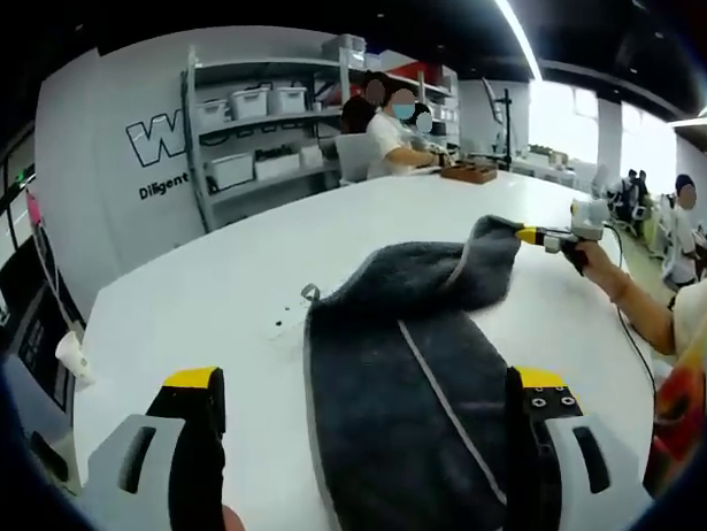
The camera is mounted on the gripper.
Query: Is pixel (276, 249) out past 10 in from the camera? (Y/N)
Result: Y
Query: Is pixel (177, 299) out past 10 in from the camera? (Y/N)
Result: Y
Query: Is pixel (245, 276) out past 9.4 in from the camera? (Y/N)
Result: Y
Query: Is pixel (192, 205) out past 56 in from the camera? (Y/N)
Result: Y
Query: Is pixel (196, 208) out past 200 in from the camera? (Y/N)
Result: N
